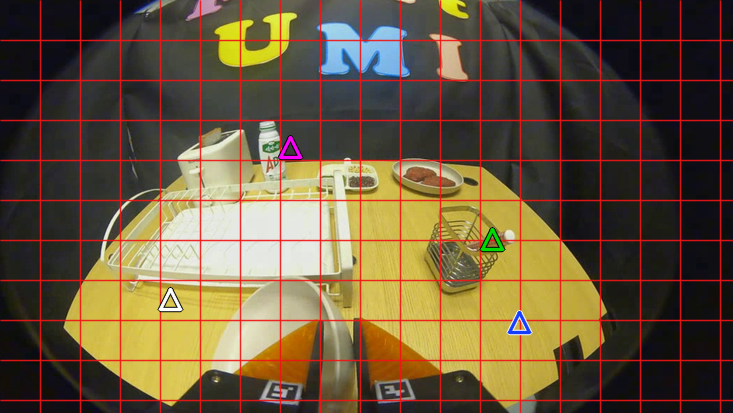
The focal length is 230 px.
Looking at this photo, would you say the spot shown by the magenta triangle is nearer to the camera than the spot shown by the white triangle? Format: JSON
{"result": false}
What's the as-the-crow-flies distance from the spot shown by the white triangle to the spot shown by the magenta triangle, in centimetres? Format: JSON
{"result_cm": 75.3}
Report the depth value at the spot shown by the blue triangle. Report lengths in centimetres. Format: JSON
{"result_cm": 23.0}
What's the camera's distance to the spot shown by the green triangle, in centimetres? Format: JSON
{"result_cm": 20.6}
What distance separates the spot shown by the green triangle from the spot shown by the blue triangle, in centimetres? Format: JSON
{"result_cm": 17.0}
